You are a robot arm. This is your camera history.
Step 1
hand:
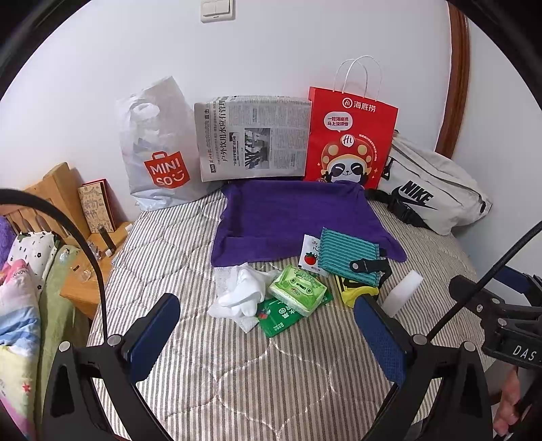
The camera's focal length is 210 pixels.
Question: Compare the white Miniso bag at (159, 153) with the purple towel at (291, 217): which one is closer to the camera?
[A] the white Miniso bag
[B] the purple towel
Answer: [A]

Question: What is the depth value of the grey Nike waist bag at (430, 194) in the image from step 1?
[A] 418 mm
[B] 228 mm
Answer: [A]

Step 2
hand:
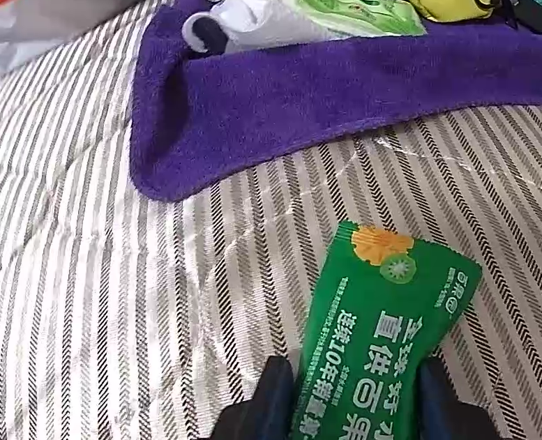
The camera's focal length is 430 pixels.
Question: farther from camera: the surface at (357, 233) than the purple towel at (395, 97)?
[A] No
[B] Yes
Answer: [A]

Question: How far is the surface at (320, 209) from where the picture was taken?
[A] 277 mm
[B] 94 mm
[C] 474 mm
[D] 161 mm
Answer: [D]

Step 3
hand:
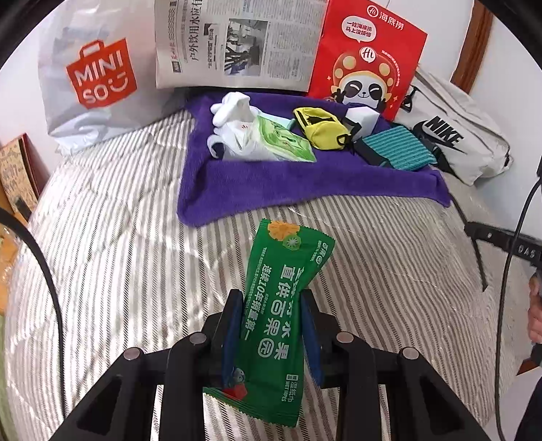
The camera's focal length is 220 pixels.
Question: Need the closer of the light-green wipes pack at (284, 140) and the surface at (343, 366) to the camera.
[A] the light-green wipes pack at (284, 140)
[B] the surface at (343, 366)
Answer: [B]

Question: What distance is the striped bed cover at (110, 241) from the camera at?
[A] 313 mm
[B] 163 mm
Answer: [B]

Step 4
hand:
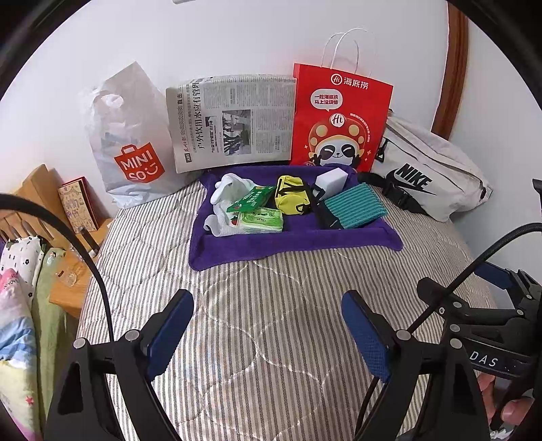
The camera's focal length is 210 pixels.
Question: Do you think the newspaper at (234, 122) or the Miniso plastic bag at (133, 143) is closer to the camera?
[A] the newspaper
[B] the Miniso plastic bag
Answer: [B]

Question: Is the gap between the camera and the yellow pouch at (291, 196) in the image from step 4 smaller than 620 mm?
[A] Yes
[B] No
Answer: [A]

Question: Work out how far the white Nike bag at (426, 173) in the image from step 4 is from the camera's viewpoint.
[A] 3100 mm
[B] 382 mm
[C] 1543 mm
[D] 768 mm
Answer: [B]

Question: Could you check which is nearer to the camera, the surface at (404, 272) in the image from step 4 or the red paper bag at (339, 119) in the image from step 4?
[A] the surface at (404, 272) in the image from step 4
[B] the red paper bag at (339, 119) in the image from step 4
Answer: [A]

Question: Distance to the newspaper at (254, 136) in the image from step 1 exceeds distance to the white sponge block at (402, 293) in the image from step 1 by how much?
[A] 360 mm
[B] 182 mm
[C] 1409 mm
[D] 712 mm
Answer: [B]

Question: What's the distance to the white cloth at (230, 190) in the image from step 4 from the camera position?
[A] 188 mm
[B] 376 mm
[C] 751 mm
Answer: [B]

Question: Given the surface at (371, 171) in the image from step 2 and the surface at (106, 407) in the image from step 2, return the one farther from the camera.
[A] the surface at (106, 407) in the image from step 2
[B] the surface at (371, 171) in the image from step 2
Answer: [B]

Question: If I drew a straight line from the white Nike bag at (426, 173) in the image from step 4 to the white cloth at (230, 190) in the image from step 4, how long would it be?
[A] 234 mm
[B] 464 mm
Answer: [B]

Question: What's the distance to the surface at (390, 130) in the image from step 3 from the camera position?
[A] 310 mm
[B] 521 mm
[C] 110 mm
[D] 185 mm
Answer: [A]

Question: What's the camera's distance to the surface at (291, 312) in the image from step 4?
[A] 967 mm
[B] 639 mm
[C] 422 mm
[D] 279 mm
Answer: [D]

